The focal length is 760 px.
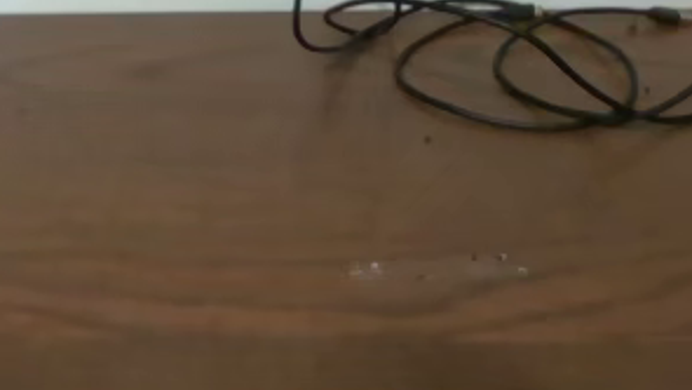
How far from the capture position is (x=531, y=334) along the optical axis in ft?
1.076

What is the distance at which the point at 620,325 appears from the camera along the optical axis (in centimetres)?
33.3

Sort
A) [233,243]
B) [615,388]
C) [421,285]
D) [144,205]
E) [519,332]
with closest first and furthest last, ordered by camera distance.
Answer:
[615,388] → [519,332] → [421,285] → [233,243] → [144,205]

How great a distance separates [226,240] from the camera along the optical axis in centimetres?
37.7

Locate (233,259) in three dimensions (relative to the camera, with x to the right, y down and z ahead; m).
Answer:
(-0.054, 0.030, 0.366)

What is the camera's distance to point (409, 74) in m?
0.514

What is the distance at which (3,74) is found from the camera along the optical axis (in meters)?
0.519

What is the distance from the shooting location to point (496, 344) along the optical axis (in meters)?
0.325

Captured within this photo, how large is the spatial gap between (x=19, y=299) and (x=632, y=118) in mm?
355

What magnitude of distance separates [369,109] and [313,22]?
13.9 cm

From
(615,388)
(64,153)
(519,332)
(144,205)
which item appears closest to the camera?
(615,388)

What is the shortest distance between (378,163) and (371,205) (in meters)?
0.038

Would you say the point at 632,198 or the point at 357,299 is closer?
the point at 357,299

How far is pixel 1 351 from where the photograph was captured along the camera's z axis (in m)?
0.321

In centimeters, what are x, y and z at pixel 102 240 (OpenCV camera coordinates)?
(-12.1, 2.2, 37.8)

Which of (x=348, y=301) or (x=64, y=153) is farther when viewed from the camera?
(x=64, y=153)

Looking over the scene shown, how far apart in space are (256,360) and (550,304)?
0.425ft

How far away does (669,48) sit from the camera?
54.2cm

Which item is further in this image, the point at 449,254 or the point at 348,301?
the point at 449,254

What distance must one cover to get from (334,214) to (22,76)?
0.269 m

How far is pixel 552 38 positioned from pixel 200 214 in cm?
30.4

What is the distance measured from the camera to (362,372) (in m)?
0.313

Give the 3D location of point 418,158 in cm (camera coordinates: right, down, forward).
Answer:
(4.1, -2.1, 43.3)
